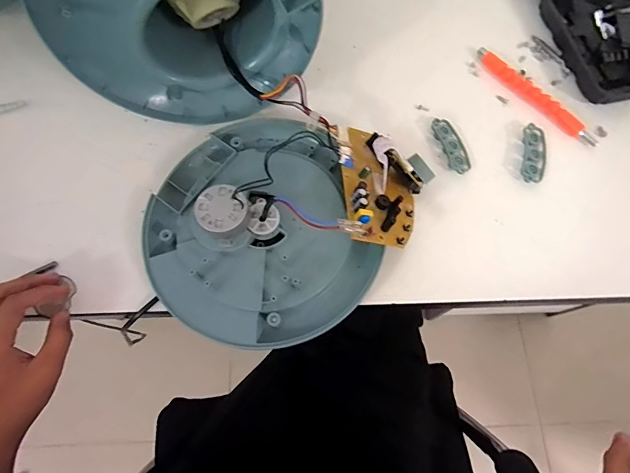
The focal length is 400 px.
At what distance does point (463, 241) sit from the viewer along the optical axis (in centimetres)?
41.3

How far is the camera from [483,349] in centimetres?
108.0

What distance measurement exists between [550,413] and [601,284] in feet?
2.353

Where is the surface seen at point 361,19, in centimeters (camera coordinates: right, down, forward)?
(5.8, -27.4, 50.8)

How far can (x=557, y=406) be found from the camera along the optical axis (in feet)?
3.226

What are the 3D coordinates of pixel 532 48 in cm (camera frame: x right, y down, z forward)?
(26.2, -22.6, 48.5)

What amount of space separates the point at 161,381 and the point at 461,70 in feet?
3.287

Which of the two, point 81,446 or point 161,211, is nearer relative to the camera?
point 161,211

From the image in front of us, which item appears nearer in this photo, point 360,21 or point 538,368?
point 360,21

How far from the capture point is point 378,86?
0.489m

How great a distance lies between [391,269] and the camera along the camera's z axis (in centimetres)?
40.4

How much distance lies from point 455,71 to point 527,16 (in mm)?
121

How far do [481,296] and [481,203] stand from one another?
3.93 inches

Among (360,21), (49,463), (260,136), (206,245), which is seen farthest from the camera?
(49,463)

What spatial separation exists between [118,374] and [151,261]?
0.775 meters

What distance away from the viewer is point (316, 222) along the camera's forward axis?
35.4 centimetres

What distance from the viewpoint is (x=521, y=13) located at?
50.0 cm

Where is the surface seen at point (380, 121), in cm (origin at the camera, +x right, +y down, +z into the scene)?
(7.7, -13.6, 47.3)

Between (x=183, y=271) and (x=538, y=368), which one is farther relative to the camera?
(x=538, y=368)

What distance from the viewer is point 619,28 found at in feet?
1.538

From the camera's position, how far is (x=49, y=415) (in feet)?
3.070

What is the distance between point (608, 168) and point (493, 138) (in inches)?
5.32

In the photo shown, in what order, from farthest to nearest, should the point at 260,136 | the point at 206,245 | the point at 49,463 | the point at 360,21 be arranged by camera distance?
the point at 49,463, the point at 360,21, the point at 260,136, the point at 206,245
